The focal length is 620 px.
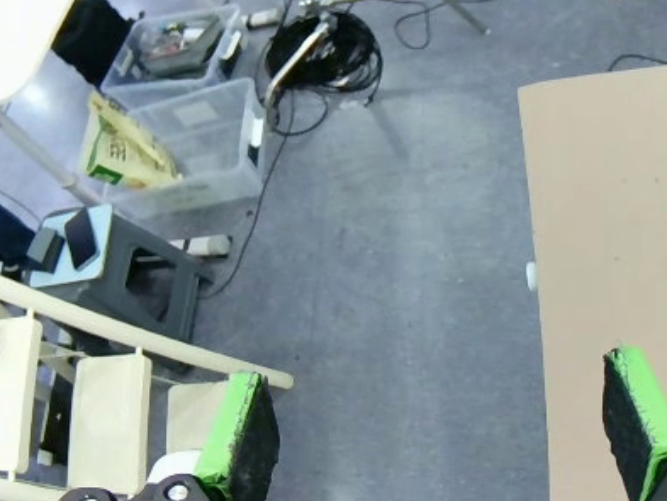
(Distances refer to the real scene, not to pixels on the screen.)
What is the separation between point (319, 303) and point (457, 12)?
3.458 ft

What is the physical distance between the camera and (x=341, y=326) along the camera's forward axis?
156.8cm

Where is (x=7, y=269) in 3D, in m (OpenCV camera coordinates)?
(-1.126, 0.079, 1.924)

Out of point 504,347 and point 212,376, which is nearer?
point 504,347

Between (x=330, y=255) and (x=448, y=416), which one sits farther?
(x=330, y=255)

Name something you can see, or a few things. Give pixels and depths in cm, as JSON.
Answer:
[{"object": "grey floor", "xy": [377, 252], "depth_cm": 162.0}]

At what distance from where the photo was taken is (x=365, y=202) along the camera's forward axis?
170.3 cm

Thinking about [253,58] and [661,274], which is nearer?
[661,274]

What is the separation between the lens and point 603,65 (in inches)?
63.06

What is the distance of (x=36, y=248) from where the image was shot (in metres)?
1.428

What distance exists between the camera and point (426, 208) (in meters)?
1.621

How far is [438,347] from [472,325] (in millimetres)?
97

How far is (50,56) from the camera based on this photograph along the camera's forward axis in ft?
9.057

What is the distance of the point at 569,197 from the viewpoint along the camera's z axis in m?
0.565

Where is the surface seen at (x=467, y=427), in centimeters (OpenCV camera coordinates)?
(29.7, 40.6, 134.3)

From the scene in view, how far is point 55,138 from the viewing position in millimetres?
2429

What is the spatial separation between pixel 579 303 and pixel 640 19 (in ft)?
4.920

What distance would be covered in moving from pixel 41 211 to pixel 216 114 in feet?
2.916
